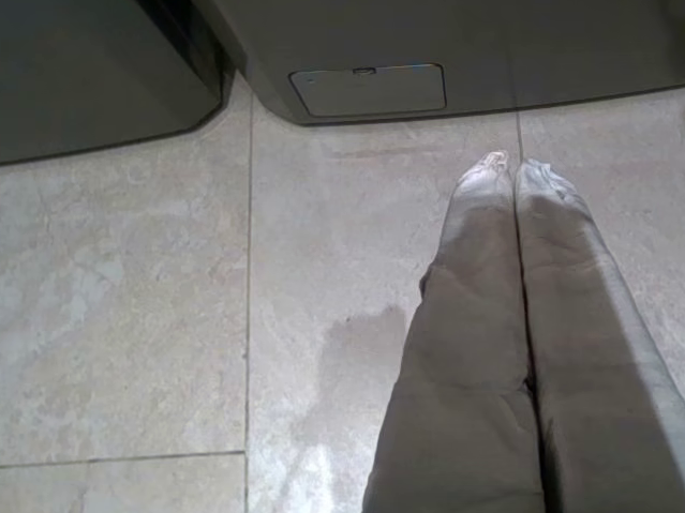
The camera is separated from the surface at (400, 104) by 80.2 centimeters.
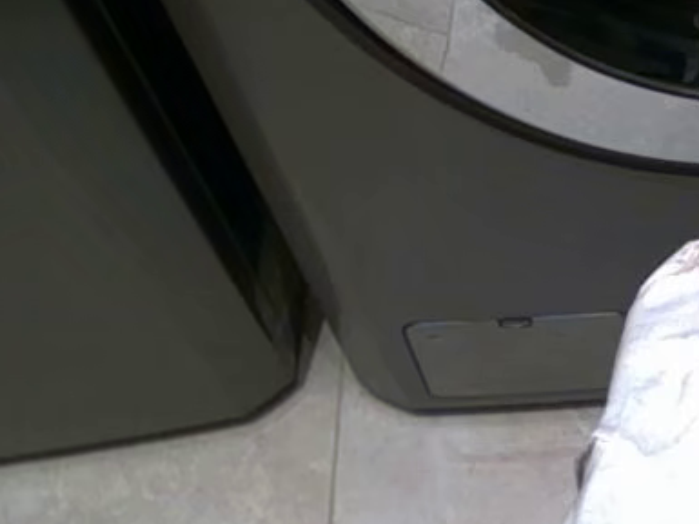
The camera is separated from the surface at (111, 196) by 77.0 centimeters.
